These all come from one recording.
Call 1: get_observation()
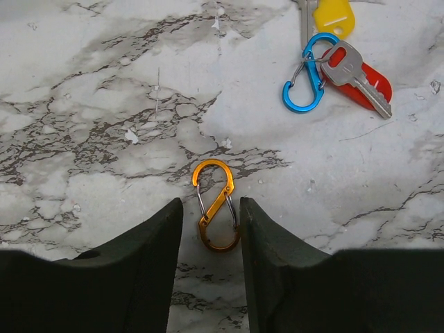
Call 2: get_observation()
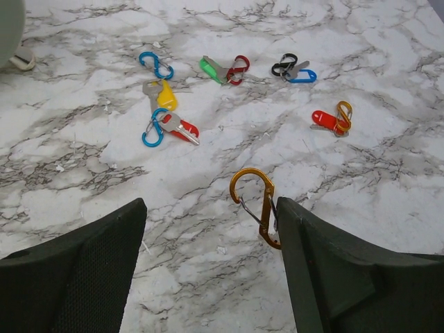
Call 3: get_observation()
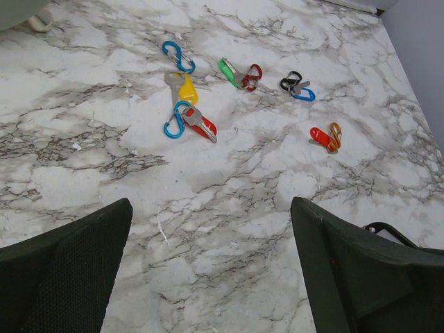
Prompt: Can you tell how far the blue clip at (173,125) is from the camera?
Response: 31.8 centimetres.

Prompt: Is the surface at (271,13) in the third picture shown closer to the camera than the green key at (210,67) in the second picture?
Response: No.

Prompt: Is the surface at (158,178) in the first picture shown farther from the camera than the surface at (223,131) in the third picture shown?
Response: No.

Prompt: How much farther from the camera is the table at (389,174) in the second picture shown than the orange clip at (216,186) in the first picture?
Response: 19.5 centimetres.

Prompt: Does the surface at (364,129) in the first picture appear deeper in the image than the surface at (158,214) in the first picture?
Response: Yes.

